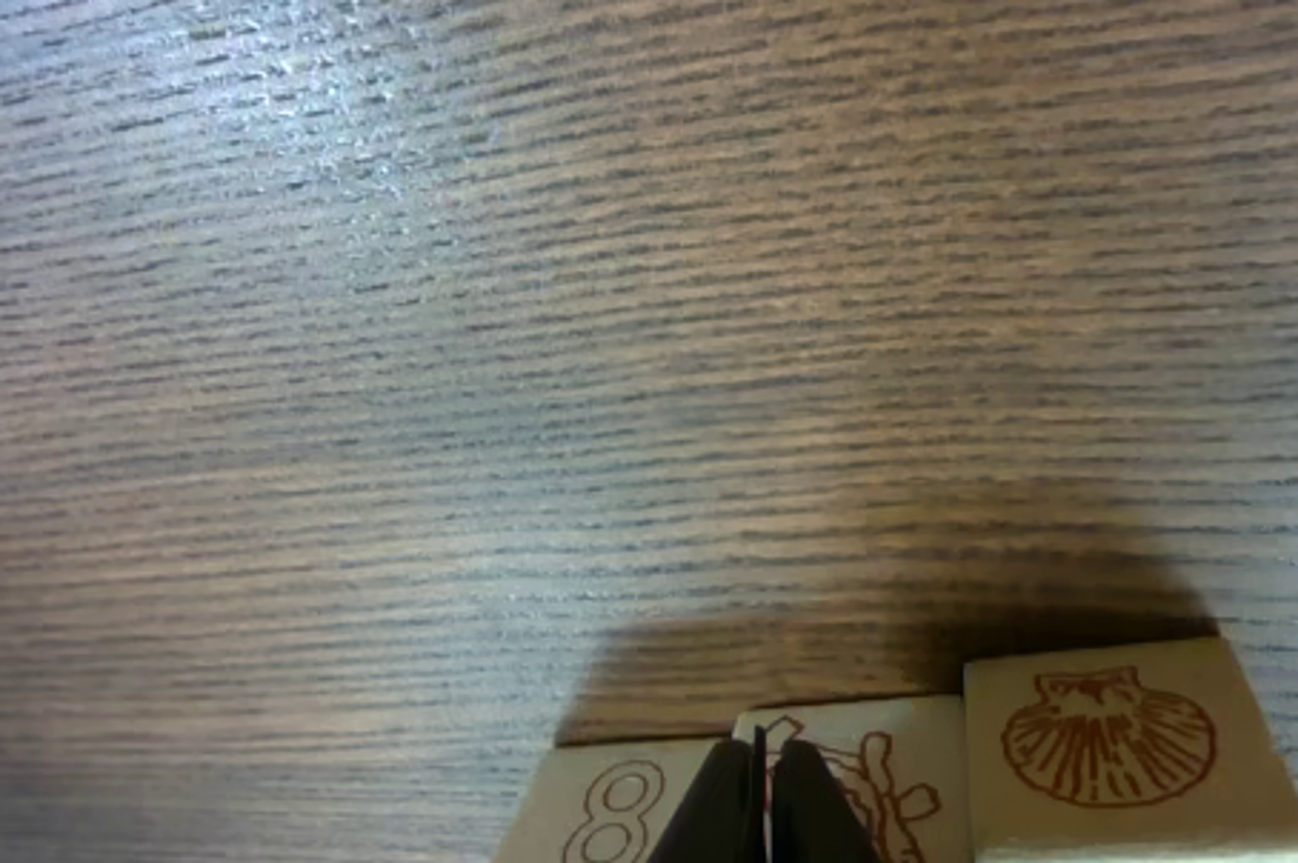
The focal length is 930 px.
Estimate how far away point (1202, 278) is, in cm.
8.9
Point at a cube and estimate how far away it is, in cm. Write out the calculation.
Location: (1139, 821)
Edge pixels: (972, 817), (1294, 796)
Size in the image = √((1294 − 972)² + (817 − 796)²) = 323 px
Real size ≈ 2.9 cm
Depth = focal length × real size / size in the image = 930 × 2.9 / 323 = 8.3 cm
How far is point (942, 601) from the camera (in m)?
0.11
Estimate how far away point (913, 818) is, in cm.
9.9
